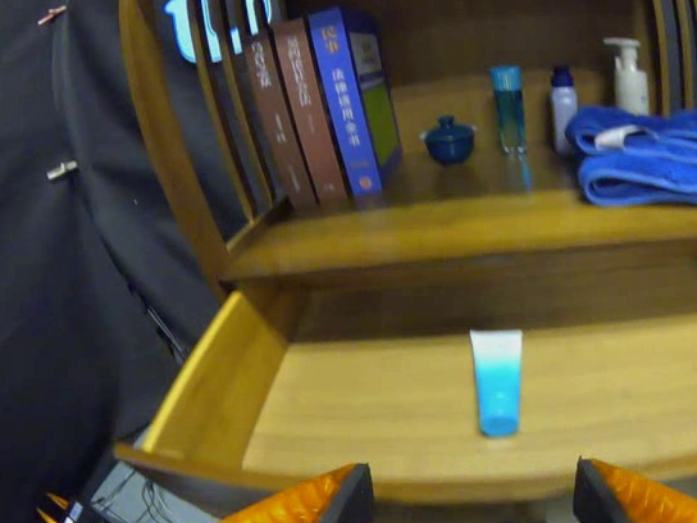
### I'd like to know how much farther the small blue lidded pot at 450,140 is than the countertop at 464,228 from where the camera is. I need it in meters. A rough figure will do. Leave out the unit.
0.14

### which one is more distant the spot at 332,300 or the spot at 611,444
spot at 332,300

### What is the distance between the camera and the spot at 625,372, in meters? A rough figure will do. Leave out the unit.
0.27

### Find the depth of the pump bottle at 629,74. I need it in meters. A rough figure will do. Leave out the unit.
0.40

